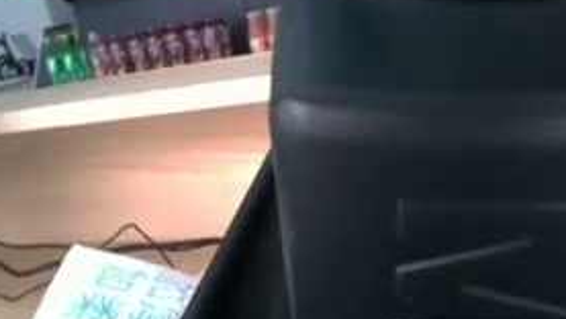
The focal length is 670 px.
Which of pixel (475, 299) and pixel (240, 125) is at the greater distance from the camera?
pixel (240, 125)
I wonder if pixel (176, 17) is further away from the camera than pixel (558, 33).
yes
camera to pixel (372, 303) distance pls
In centimeters, please.
6.1 cm
